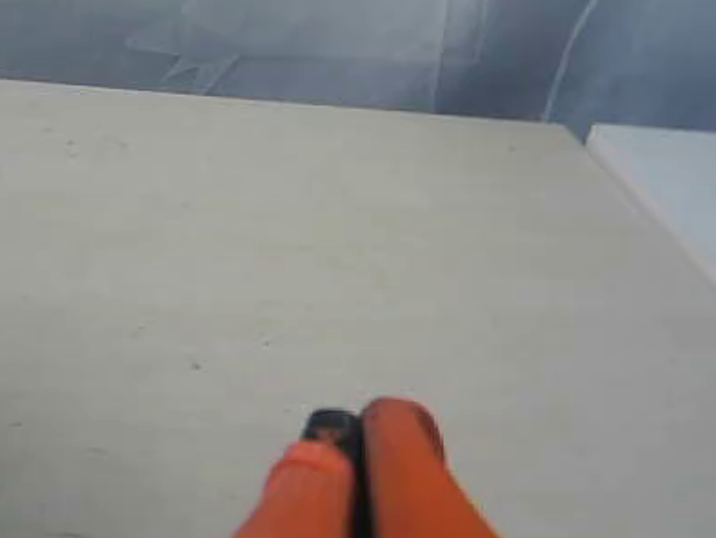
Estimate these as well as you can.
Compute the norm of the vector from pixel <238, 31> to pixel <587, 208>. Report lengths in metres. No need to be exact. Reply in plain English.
From pixel <238, 31> to pixel <587, 208> it is 0.29 m.
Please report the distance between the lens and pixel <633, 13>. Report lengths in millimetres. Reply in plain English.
Pixel <633, 13> has a depth from the camera of 684 mm.
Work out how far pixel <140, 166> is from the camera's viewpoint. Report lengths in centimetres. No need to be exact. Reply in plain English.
Pixel <140, 166> lies at roughly 57 cm from the camera.
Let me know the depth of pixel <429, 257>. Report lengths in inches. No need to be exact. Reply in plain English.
Pixel <429, 257> appears at a camera distance of 21 in.
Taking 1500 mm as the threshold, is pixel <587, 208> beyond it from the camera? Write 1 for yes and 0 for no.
0
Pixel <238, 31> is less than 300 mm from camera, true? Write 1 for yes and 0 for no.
0
